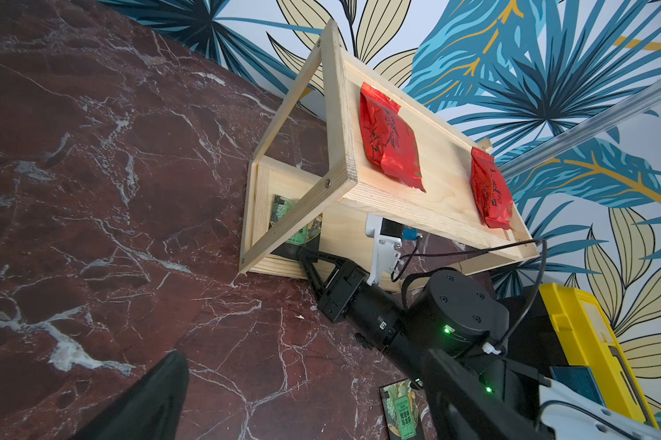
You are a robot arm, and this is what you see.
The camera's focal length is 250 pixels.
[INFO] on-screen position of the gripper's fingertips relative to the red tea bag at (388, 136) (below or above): Below.
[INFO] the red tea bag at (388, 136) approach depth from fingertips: 0.156 m.
